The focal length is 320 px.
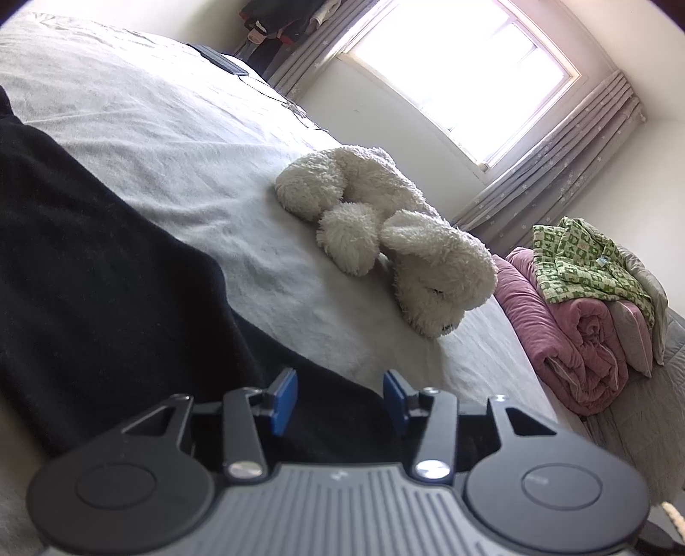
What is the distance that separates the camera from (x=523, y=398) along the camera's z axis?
0.47 m

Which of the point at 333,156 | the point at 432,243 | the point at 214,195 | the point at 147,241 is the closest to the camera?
the point at 147,241

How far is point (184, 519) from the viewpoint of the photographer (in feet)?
0.14

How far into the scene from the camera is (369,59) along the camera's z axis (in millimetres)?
1879

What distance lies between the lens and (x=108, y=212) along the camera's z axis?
5.24 inches

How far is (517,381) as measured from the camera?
20.61 inches

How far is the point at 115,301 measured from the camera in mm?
110

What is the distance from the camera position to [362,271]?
30.3cm

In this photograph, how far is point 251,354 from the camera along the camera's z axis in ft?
0.47

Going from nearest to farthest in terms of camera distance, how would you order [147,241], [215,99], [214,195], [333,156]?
[147,241] → [214,195] → [333,156] → [215,99]

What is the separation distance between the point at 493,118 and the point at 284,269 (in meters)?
2.53

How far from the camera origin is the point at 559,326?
784mm

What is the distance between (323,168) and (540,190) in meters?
2.26

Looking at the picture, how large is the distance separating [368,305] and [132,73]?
466 mm

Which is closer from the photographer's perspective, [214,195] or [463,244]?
[214,195]

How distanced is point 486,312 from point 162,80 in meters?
0.86

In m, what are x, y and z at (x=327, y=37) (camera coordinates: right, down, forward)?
(-0.076, -1.785, 1.616)

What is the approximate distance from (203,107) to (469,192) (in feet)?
7.00

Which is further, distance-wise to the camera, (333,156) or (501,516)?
(333,156)

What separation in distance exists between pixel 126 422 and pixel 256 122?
600 millimetres

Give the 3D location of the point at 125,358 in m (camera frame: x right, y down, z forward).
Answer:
(-0.079, 0.021, 0.099)

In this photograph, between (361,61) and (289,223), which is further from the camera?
(361,61)

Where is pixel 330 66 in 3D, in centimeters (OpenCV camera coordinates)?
(-5.6, -168.0, 184.3)
